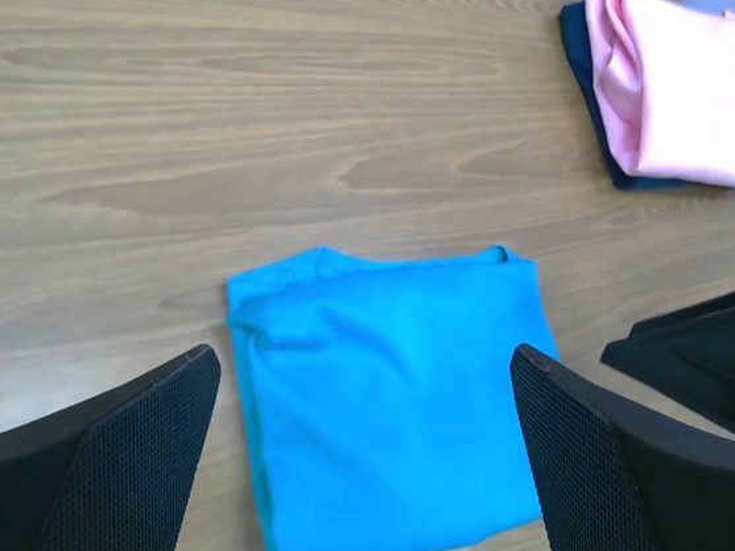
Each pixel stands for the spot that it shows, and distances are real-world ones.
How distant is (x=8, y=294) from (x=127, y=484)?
23.8 centimetres

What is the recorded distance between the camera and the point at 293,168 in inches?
14.65

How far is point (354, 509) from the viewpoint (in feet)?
0.937

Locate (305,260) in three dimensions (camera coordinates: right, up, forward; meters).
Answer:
(-0.041, 0.010, 0.345)

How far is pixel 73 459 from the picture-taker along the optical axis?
0.082 metres

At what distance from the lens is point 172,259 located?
1.052ft

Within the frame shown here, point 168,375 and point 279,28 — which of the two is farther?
point 279,28

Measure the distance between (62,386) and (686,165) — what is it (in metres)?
0.539

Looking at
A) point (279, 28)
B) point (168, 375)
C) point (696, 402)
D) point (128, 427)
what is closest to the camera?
point (128, 427)

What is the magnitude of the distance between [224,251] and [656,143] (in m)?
0.392

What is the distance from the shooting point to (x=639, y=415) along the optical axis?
8.9 cm

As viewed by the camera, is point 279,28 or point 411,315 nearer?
point 411,315

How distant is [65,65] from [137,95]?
1.71 inches

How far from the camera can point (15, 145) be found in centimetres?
30.4

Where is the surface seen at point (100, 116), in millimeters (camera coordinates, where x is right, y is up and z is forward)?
(-166, 99, 328)

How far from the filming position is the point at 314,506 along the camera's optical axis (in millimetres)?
280

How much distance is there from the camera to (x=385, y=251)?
383 mm

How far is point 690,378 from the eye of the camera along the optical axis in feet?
0.859

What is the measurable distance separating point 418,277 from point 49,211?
0.232 m

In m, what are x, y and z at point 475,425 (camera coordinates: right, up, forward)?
(0.072, -0.100, 0.340)

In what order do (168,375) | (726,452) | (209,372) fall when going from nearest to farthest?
(726,452) → (168,375) → (209,372)

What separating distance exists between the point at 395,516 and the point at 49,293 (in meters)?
0.231
